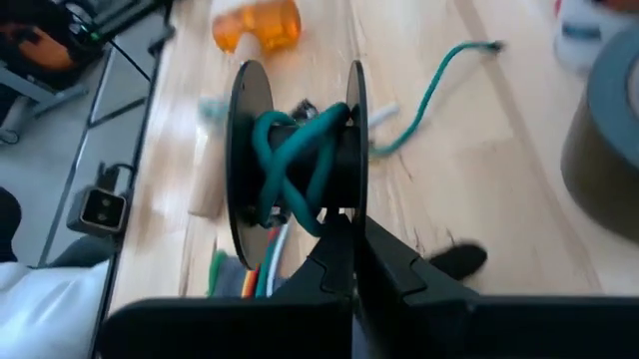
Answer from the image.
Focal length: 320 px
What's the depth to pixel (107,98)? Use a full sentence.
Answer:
Seen from the camera, pixel (107,98) lies at a depth of 231.3 cm.
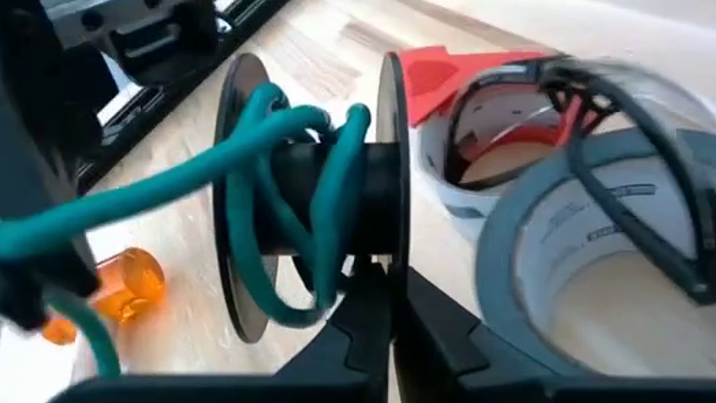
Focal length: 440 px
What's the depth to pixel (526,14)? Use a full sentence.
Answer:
Seen from the camera, pixel (526,14) lies at a depth of 32.7 cm.
